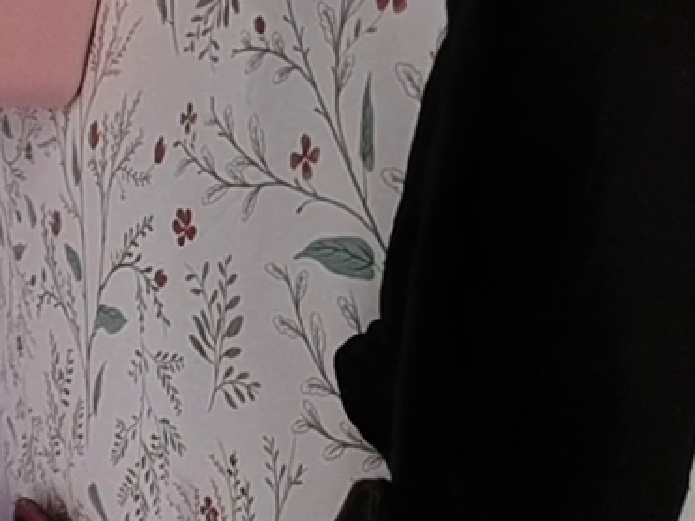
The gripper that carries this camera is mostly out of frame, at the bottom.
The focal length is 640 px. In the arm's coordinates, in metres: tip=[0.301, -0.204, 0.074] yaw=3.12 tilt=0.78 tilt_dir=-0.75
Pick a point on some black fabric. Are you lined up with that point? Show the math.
Black fabric: pixel (527, 381)
Where the gripper would land if lowered straight down: (572, 404)
Error right in the picture ≈ -0.012 m
Error up in the picture ≈ 0.005 m
Picture right, in the arm's axes = (cos(yaw), sin(yaw)) = (cos(3.12), sin(3.12)) = (-1.000, 0.022)
Picture up, in the arm's axes = (-sin(yaw), cos(yaw)) = (-0.022, -1.000)
Move = error right · picture right + error up · picture up = -0.012 · (-1.000, 0.022) + 0.005 · (-0.022, -1.000) = (0.012, -0.005) m
New position = tip + move = (0.301, -0.204) + (0.012, -0.005) = (0.313, -0.209) m
Distance to move = √(0.012² + (-0.005)²) = 0.013 m
Lined up (within 0.02 m)? 0.013 < 0.02, so yes
